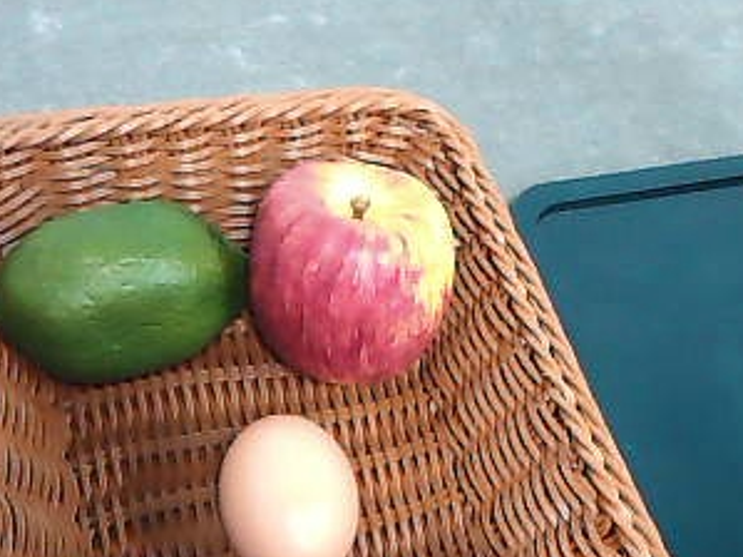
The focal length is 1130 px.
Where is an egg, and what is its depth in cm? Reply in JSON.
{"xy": [289, 493], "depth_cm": 34.4}
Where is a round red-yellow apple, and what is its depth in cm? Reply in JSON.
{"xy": [351, 257], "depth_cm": 35.9}
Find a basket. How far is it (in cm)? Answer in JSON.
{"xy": [80, 525], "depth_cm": 36.5}
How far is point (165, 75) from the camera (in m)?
0.494
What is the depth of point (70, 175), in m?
0.395
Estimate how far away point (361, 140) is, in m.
0.426
